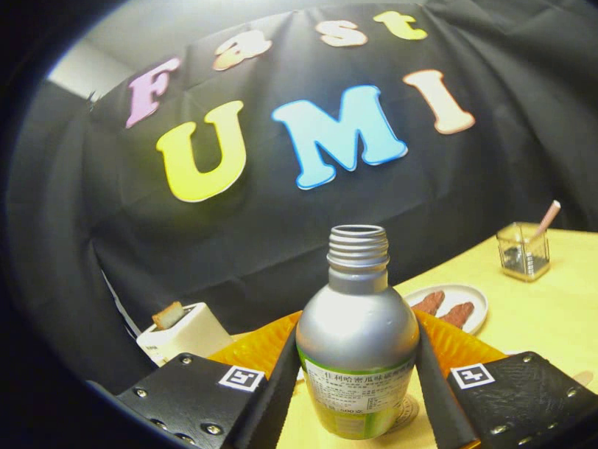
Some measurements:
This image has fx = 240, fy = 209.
Between the white plate near [469, 294] and the white toaster near [189, 331], what's the distance?
approx 52.5 cm
What's the distance to the silver metal bottle near [357, 327] from the camera position?
9.3 cm.
ok so the surface at [333, 43] and the white plate near [469, 294], which one is further away from the camera in this shot
The surface at [333, 43] is more distant.
how far away is the surface at [280, 248] from the camera in this shot
That's 63.9 cm.
Can you measure the silver metal bottle near [357, 327] to the surface at [501, 368]?
I'd say 6.4 cm.
Can you tell how far the white toaster near [189, 331] is from the camera?
Maybe 36.7 cm.
Does the surface at [248, 276] fall at a range of less than 160 cm from the camera?
Yep.
